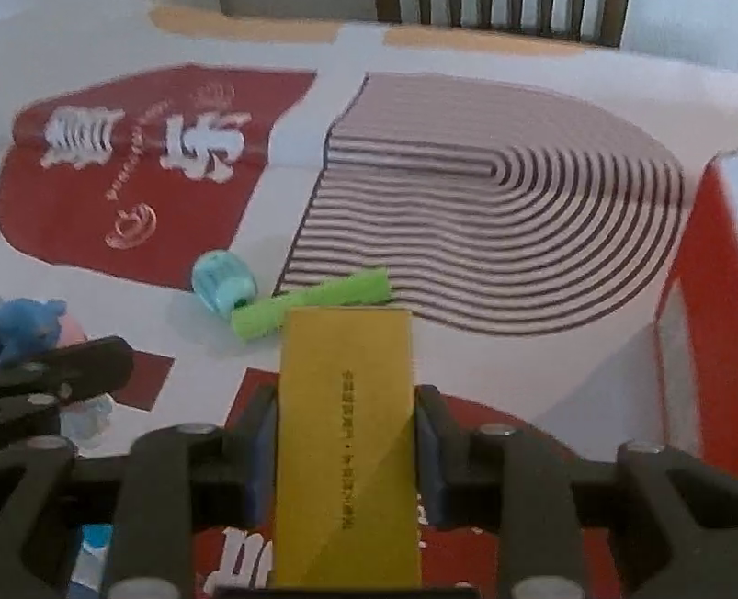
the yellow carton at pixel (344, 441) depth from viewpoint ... 5.0 in
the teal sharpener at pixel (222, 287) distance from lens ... 13.7 in
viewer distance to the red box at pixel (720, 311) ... 9.3 in
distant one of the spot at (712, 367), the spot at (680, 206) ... The spot at (680, 206)
